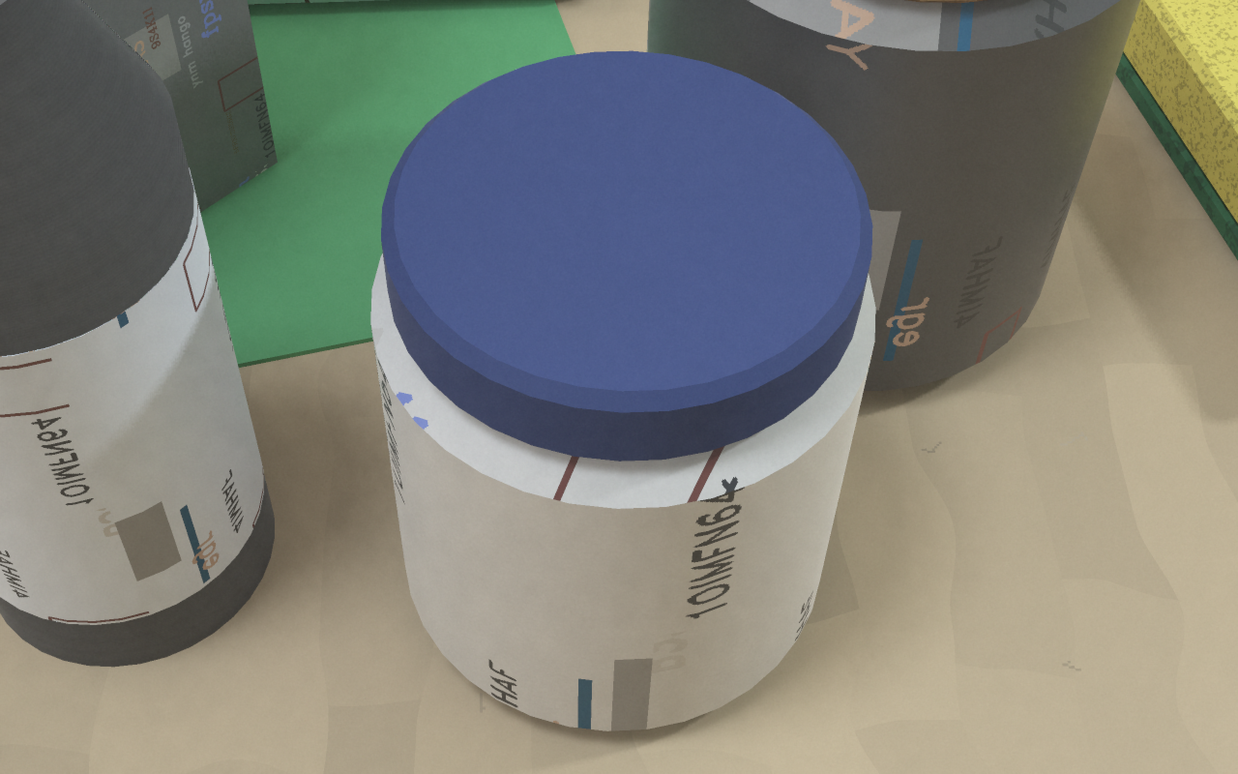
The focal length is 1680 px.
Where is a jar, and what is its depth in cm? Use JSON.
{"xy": [620, 380], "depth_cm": 22.1}
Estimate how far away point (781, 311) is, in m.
0.229
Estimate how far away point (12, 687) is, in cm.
29.5
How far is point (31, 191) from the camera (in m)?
0.215
